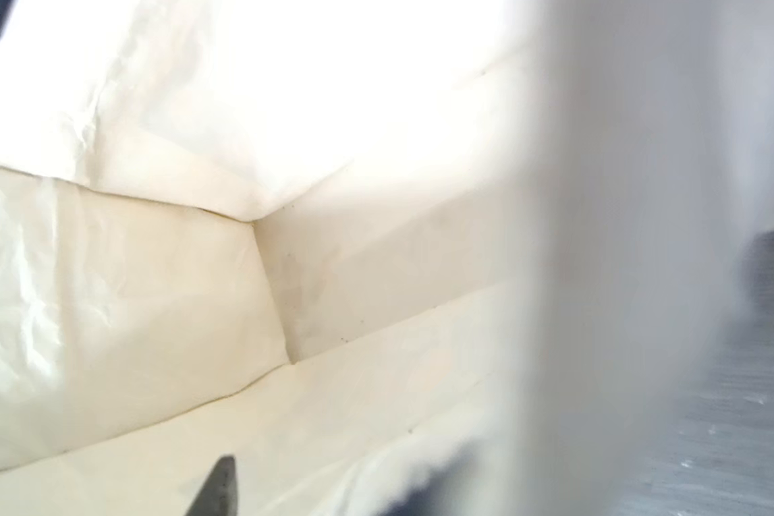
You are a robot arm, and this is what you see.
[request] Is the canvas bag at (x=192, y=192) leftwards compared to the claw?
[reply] yes
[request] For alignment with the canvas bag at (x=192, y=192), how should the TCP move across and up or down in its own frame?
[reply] left by 8.9 centimetres, down by 3.5 centimetres
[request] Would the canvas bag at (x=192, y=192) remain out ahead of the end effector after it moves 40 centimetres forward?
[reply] no
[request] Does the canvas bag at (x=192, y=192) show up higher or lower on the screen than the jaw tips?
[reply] higher
